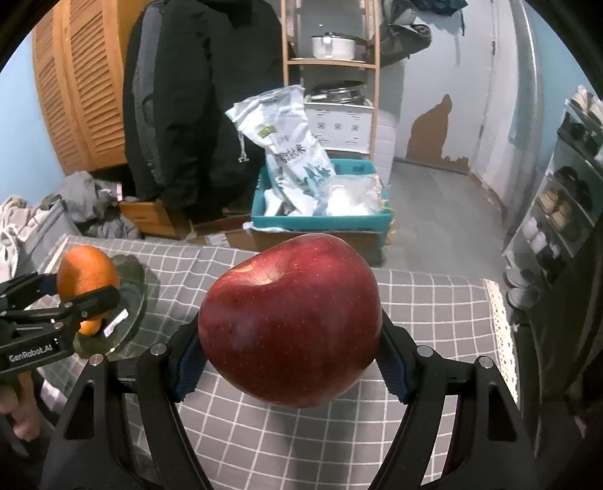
Camera distance of pixel (425, 258), in m? No need to be exact. Leave out the unit.
0.87
Is pixel (364, 152) nearer the camera than pixel (219, 61), or is it the reverse?
pixel (219, 61)
Not the pixel distance, the real one: how far is pixel (219, 61) from pixel (425, 258), in m? No need to be exact. Leave out the unit.
1.02
I'm trying to tell which is farther from the camera, pixel (244, 292) or pixel (304, 46).
pixel (304, 46)
Guess how far pixel (124, 338) is from the lens. Report lengths in m. No need to be exact. Leave out the unit.
0.28
